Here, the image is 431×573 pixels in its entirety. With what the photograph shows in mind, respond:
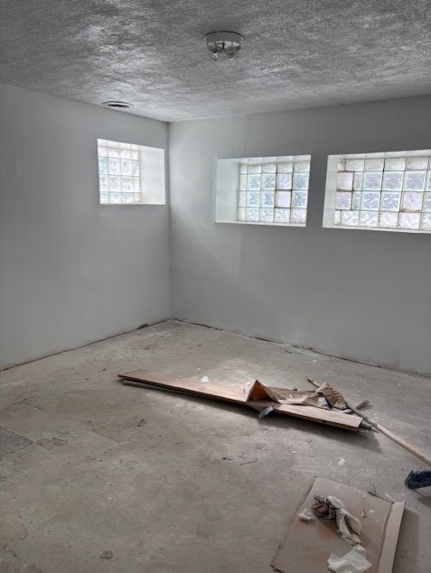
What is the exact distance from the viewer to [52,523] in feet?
7.06

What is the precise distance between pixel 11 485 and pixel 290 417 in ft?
6.68

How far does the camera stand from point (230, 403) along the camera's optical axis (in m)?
3.51

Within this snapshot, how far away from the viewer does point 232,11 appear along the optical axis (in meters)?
2.14

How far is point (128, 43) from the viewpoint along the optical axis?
2.62 meters

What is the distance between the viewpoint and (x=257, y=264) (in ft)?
16.7

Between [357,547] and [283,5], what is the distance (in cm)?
278

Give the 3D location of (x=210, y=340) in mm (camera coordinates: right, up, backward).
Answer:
(-70, -695, -5153)

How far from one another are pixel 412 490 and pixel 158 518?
1.55m

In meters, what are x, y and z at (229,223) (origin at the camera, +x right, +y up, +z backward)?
(0.18, 0.83, -5.27)

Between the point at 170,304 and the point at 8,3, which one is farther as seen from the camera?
the point at 170,304

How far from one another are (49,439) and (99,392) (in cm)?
79

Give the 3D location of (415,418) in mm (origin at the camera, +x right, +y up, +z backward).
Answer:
(1657, -1094, -3333)

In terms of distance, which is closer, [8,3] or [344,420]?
[8,3]

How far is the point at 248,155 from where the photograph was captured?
4.96m

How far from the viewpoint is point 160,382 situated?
3.72 metres

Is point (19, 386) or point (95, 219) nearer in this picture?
point (19, 386)

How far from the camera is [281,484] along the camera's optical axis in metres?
2.51

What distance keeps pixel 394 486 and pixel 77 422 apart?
2.29 m

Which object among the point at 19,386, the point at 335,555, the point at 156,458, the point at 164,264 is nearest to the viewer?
the point at 335,555

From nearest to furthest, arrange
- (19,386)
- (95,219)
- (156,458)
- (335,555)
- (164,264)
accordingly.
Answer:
(335,555) → (156,458) → (19,386) → (95,219) → (164,264)

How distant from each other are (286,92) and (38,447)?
364 cm

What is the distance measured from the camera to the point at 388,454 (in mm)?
2837
